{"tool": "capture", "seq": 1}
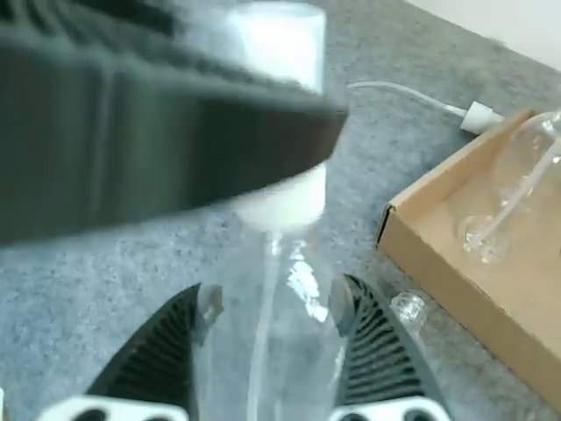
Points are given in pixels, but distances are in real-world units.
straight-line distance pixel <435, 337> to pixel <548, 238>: 11.2 cm
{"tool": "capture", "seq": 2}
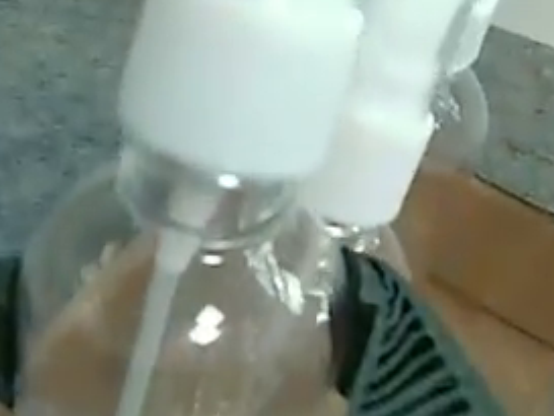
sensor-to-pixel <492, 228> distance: 25.9 cm
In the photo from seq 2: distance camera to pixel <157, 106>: 9.6 cm
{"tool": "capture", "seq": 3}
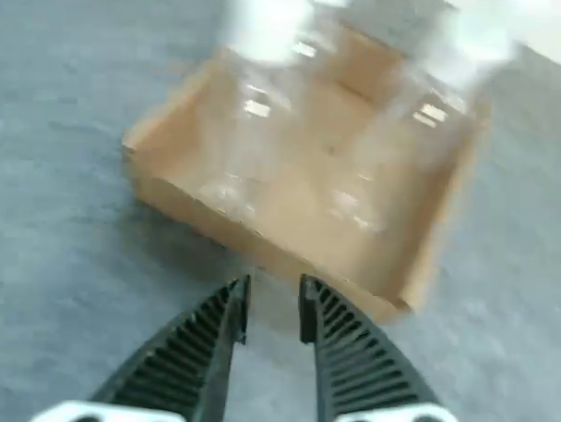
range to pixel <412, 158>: 26.8 cm
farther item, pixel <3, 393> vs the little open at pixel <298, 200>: the little open at pixel <298, 200>
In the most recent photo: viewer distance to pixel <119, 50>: 27.7 cm
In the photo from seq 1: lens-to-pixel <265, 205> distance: 9.8 cm
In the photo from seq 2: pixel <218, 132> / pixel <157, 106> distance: 0.7 cm
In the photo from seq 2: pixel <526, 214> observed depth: 25.8 cm
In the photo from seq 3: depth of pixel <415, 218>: 24.1 cm
